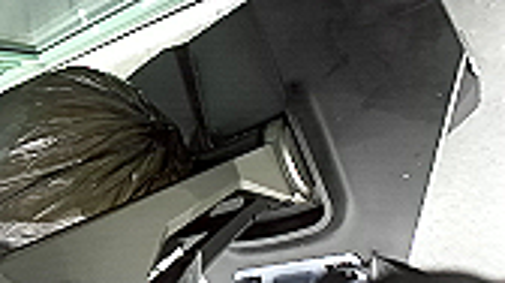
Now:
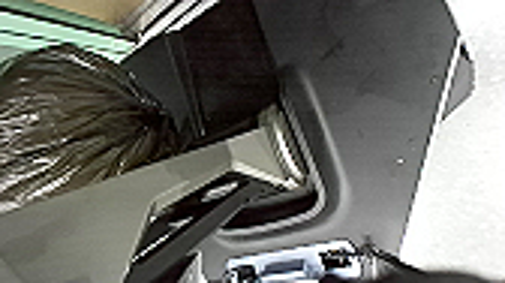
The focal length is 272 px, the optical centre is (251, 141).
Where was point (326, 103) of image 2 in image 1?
[331, 118]
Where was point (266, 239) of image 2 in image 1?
[273, 251]
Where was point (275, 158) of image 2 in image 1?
[281, 173]
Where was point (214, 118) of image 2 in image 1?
[221, 131]
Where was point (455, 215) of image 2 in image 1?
[464, 224]
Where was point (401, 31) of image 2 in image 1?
[405, 47]
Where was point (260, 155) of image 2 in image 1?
[266, 171]
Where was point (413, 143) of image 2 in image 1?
[419, 157]
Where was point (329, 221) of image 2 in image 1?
[336, 233]
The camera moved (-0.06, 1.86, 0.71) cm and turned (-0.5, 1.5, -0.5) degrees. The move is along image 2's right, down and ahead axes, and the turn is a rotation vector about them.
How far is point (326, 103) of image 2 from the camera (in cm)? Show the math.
In image 1: (331, 118)
Lens distortion: small
Corrected for the turn = (331, 118) rotated by (0.5, -1.5, 0.5) degrees = (324, 116)
Parallax in y = 116 - 103 = 13 px
Pixels from centre = 116 - 141 = -25 px
Depth = (focal length * move down - pixels from centre * move ahead) / parallax = (272 * 1.86 - (-25) * 0.71) / 13 = (505.92 - (-17.75)) / 13 = 523.67 / 13 = 40.3 cm
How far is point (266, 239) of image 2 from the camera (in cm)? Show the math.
In image 1: (273, 251)
Lens distortion: small
Corrected for the turn = (273, 251) rotated by (0.5, -1.5, 0.5) degrees = (265, 248)
Parallax in y = 248 - 239 = 9 px, too small to triangulate
Depth by eye: about 44.5 cm
